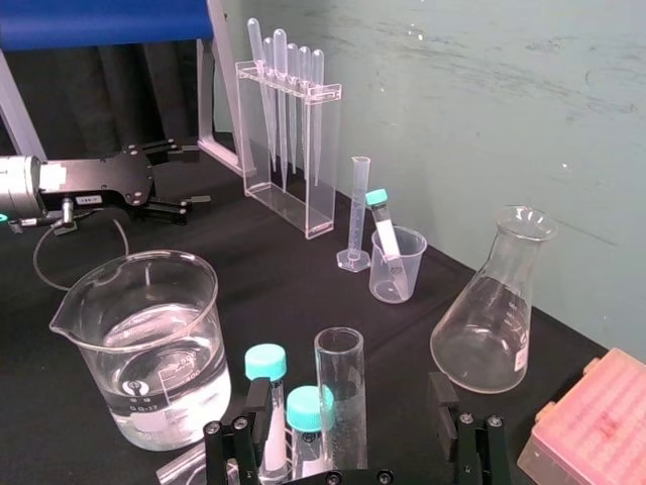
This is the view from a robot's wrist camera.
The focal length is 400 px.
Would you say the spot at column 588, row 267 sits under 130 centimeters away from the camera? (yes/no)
Yes

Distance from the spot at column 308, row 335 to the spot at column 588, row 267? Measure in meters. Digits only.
0.493

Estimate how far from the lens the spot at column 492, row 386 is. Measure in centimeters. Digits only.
33.0

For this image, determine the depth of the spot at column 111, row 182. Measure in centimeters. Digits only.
37.5

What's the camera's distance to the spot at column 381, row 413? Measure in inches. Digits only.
12.7

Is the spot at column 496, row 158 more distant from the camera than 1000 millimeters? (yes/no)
No

